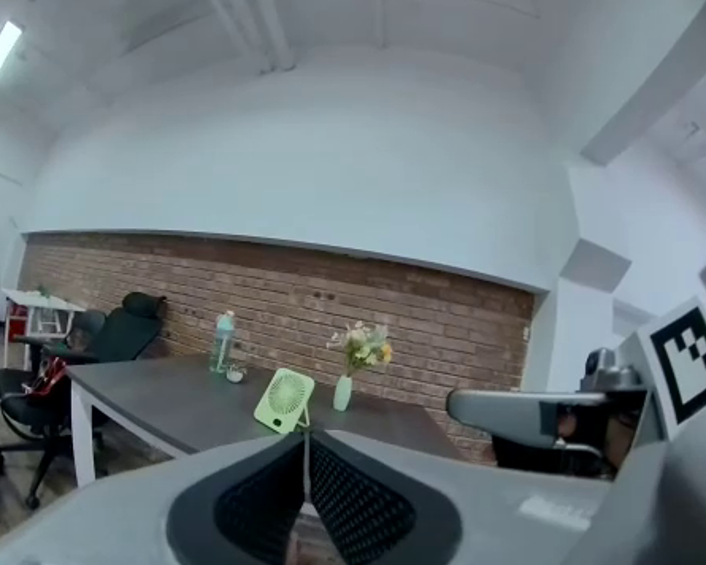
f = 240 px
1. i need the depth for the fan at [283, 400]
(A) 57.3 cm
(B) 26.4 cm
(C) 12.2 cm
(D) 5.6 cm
(A)
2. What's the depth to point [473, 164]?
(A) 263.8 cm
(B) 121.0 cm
(B)
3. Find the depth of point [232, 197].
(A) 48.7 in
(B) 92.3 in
(A)
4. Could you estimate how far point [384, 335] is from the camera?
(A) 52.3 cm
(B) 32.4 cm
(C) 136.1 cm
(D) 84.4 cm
(D)
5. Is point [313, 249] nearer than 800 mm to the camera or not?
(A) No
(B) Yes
(A)
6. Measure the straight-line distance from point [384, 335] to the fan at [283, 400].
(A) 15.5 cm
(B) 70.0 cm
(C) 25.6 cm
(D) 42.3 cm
(D)
